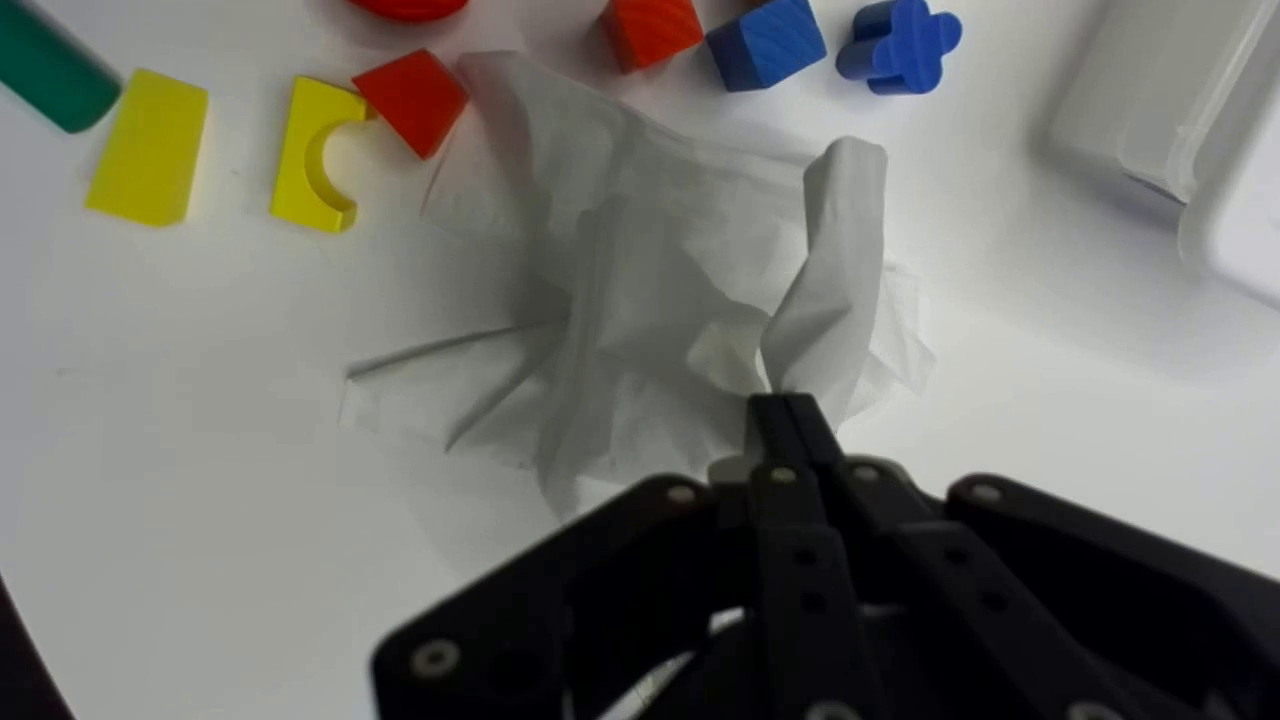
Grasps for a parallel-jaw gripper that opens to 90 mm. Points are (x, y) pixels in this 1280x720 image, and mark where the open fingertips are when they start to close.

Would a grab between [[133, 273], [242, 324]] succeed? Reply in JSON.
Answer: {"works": false, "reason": "misses"}

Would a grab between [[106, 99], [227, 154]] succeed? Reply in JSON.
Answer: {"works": false, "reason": "blocked"}

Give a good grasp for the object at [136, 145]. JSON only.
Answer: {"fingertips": [[96, 139], [216, 177]]}

